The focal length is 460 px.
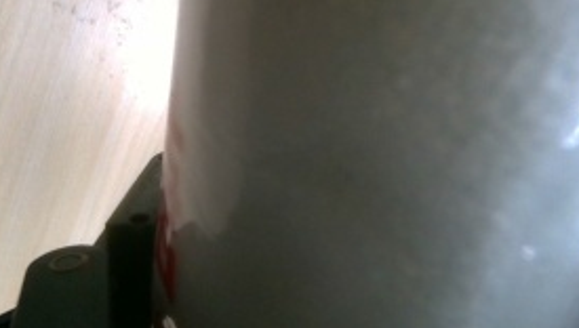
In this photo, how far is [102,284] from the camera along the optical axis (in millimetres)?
64

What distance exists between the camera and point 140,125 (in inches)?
8.35

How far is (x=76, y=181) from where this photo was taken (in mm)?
196

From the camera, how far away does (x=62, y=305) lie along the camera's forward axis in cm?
5.9

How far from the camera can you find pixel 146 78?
205 millimetres
